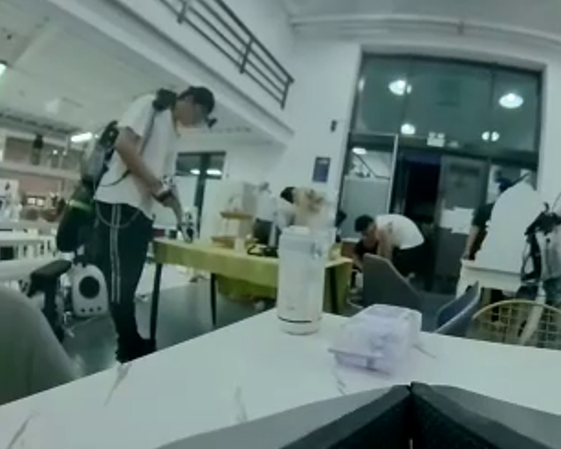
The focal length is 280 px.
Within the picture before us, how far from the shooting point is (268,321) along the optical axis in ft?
1.840

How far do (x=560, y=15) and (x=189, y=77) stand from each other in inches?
234.25

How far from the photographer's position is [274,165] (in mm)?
5724

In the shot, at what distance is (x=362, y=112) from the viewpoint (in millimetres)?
5300

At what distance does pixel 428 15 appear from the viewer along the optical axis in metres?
4.007

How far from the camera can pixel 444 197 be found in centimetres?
444.5

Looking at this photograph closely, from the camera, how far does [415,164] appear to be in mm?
4743

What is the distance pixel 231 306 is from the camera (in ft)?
10.979

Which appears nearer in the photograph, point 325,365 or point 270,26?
point 325,365

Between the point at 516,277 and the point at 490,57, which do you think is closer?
the point at 516,277

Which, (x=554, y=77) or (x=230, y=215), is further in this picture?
(x=554, y=77)

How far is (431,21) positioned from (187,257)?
17.930 feet

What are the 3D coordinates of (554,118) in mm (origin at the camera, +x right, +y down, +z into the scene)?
(4614, -2161, 3193)

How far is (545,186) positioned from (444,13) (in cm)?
378.4

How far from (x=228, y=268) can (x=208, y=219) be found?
180.66 inches

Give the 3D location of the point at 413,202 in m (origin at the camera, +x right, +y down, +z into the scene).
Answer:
(2.398, -0.451, 4.734)

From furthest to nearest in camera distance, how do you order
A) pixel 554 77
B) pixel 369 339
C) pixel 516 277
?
pixel 554 77, pixel 516 277, pixel 369 339

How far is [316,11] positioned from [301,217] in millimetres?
4193

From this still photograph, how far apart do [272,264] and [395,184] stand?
13.583 ft

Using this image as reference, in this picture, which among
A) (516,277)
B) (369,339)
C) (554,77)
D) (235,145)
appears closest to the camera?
(369,339)

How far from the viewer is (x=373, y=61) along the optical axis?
527.0cm

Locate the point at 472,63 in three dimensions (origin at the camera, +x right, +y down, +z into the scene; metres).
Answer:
(3.461, -3.426, 4.258)

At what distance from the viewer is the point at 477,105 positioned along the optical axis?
164.95 inches
